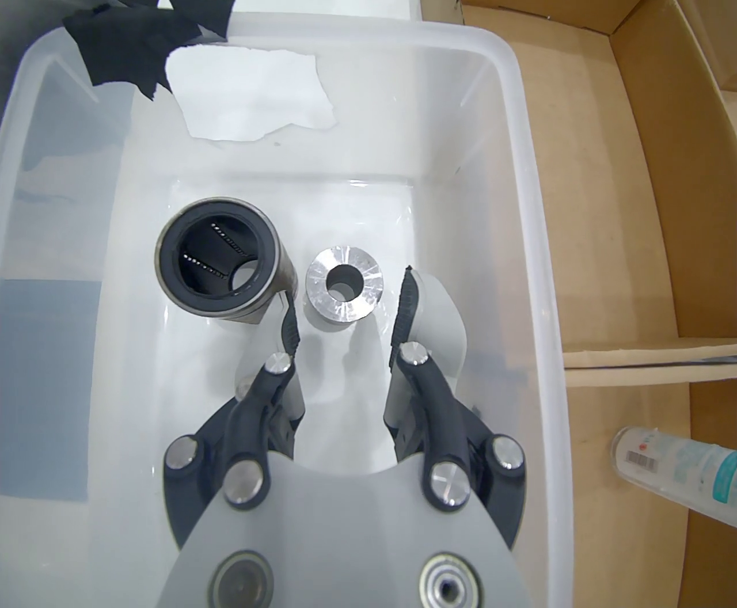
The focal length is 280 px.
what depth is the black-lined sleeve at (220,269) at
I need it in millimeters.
158
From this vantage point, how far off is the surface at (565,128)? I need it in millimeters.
221
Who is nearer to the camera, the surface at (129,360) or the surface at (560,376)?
surface at (560,376)
